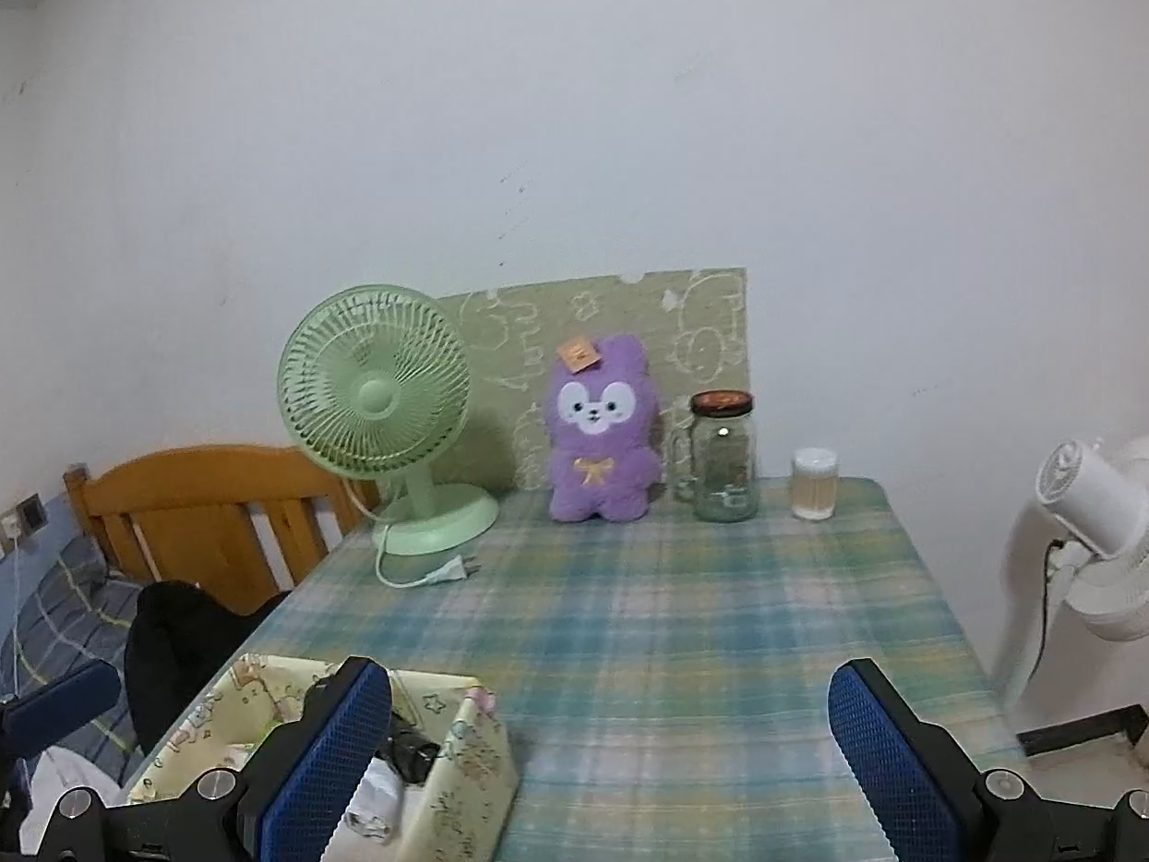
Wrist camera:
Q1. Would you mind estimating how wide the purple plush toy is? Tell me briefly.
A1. Best guess: 12.0 cm.

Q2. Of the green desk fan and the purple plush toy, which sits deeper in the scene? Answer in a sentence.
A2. The purple plush toy sits farther back.

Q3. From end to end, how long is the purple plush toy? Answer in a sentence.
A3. I make the purple plush toy about 21.6 cm.

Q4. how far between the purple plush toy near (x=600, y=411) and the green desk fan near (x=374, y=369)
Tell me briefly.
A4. About 25.8 cm, straight-line.

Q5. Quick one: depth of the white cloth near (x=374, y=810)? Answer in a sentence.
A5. It's roughly 25.1 cm from the lens.

